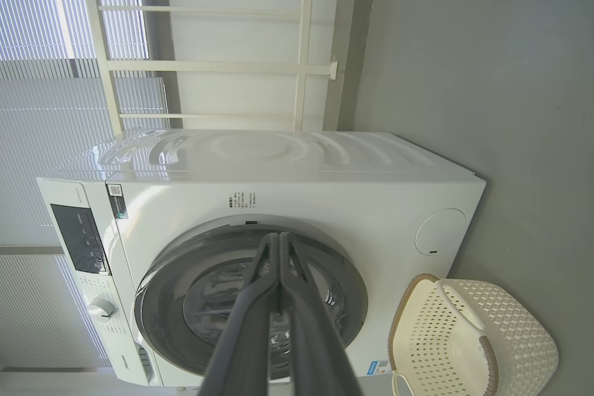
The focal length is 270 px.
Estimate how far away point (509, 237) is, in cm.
43.9
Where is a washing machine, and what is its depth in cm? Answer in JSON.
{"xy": [358, 181], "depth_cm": 43.0}
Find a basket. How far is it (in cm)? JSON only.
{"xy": [497, 330], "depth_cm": 34.6}
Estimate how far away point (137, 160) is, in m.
0.49
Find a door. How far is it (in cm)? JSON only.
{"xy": [161, 286], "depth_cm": 46.4}
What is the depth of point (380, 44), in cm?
87.5
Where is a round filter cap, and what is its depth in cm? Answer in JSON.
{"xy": [440, 231], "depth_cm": 49.7}
